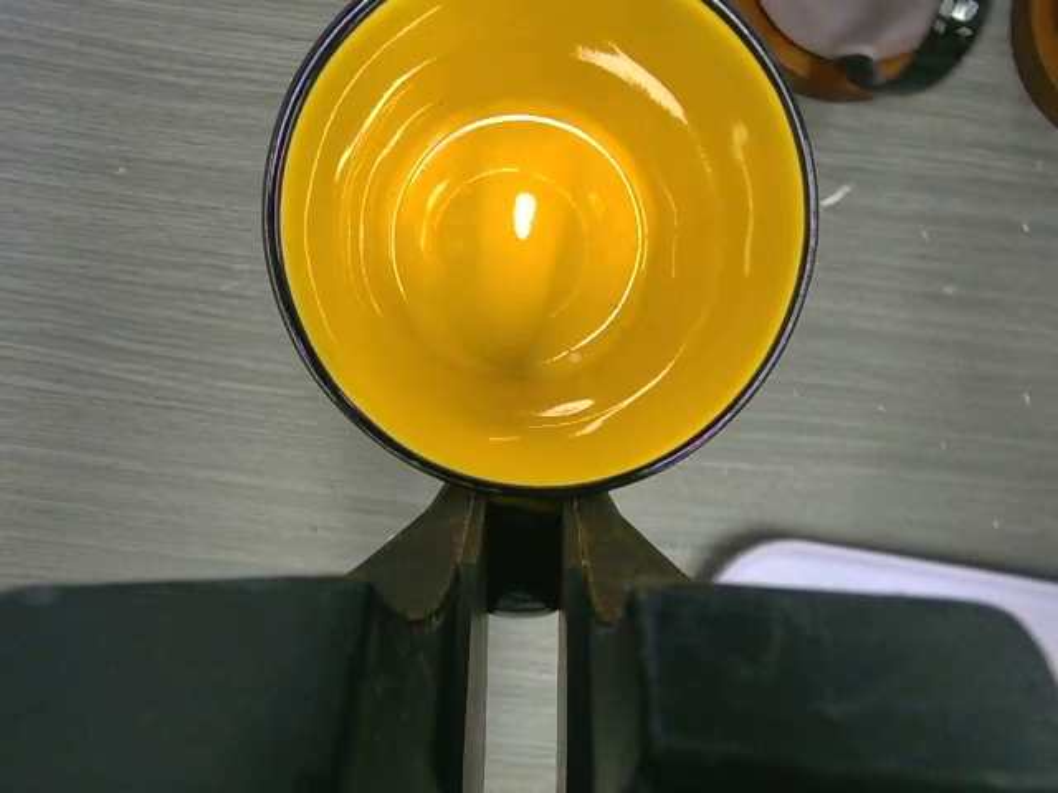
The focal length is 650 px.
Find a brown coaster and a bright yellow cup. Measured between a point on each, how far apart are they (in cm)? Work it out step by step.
Brown coaster: pixel (814, 75), depth ≈ 25.4 cm
Bright yellow cup: pixel (541, 205), depth ≈ 13.0 cm
Gap across the image ≈ 14.2 cm
Depth gap = 25.4 − 13.0 = 12.4 cm
Straight-line distance = √(gap across the image² + depth gap²) = √(14.2² + 12.4²) = 18.9 cm
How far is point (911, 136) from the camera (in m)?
0.27
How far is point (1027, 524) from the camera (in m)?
0.26
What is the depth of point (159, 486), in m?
0.25
